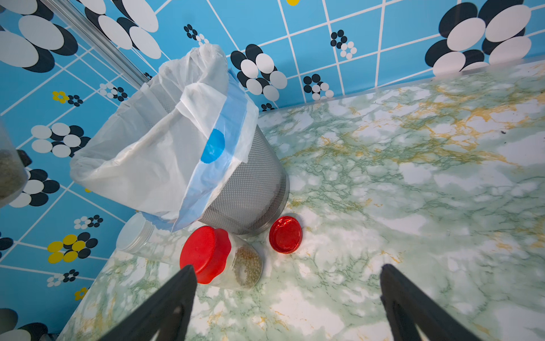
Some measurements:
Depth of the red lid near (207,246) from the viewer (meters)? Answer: 0.265 meters.
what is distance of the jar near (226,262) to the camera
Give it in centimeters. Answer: 27.0 centimeters.
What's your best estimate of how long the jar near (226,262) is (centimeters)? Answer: 13.5 centimeters.
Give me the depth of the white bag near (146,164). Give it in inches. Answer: 7.7 inches.
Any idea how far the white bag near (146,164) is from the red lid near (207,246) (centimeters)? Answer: 13.2 centimeters.
